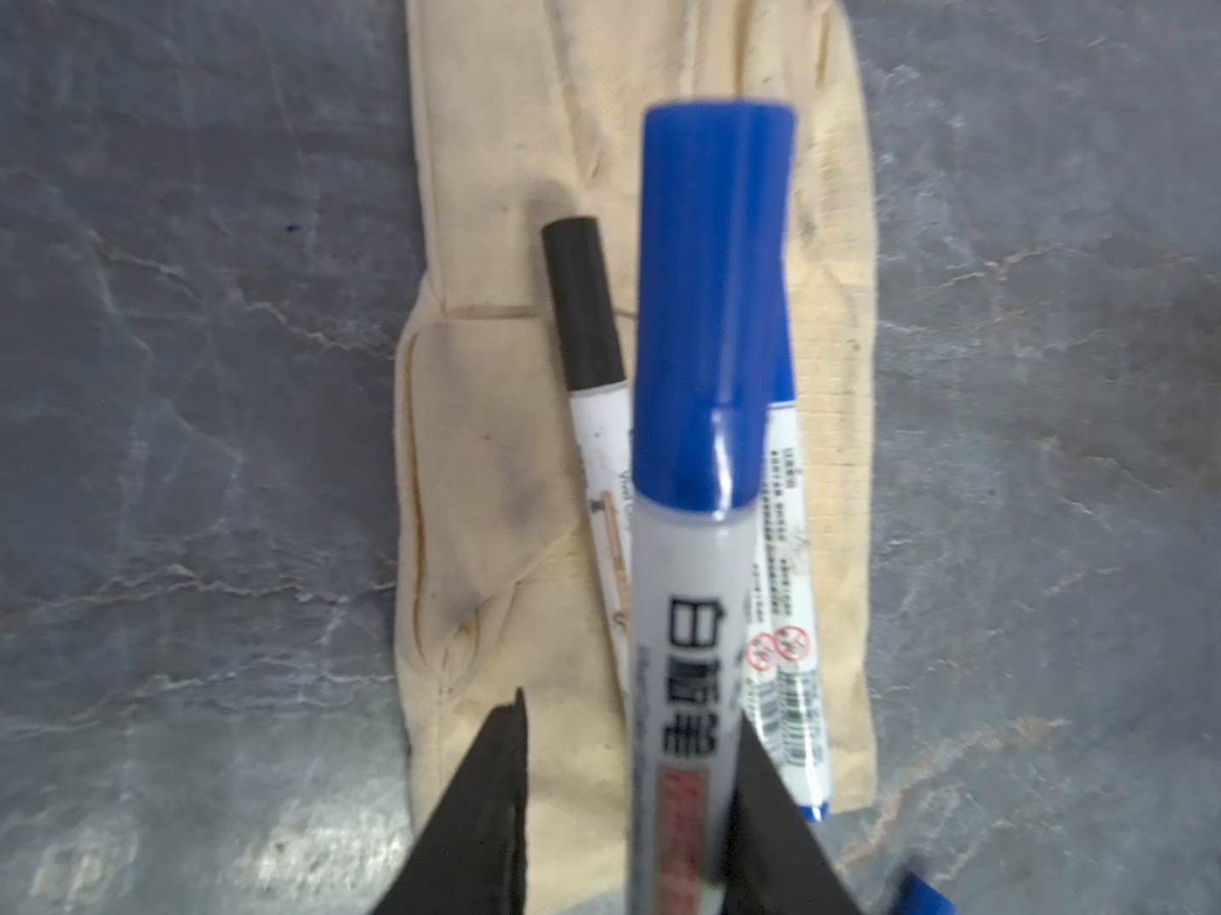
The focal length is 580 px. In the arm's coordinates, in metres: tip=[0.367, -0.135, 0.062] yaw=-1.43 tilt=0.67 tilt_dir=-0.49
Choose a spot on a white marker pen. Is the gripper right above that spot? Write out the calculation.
White marker pen: at (676, 724)
Where the gripper would land: (600, 744)
Gap right in the image ≈ -0.008 m (measured parallel to the ground, though from here the point appears right of the landing spot)
Gap up in the image ≈ 0.017 m
Image right, in the arm's axes = (cos(yaw), sin(yaw)) = (cos(-1.43), sin(-1.43)) = (0.140, -0.990)
Image up, in the arm's axes = (-sin(yaw), cos(yaw)) = (0.990, 0.140)
Move = gap right × image right + gap up × image up = -0.008 × (0.140, -0.990) + 0.017 × (0.990, 0.140) = (0.016, 0.010) m
Target = tip + move = (0.367, -0.135) + (0.016, 0.010) = (0.383, -0.125) m
Length of the move = √(0.016² + 0.010²) = 0.019 m
Lined up (within 0.02 m)? 0.019 < 0.02, so yes
